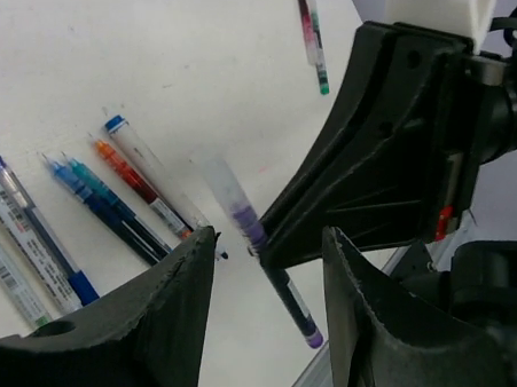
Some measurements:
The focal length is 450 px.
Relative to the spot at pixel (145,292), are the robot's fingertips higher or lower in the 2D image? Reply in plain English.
In the 2D image, the robot's fingertips appear higher than the spot at pixel (145,292).
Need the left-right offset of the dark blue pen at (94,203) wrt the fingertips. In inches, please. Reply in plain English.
Lining my fingers up with the dark blue pen at (94,203) takes a sideways move of 5.0 in left.
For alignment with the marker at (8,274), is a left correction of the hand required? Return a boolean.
True
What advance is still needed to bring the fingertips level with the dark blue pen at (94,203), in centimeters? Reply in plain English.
The along-axis distance from the fingertips to the dark blue pen at (94,203) works out to 9.4 cm.
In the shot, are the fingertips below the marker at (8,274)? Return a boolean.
False.
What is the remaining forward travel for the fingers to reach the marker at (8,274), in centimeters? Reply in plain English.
In the pointing direction, the distance still to close between the jaws and the marker at (8,274) is 3.6 cm.
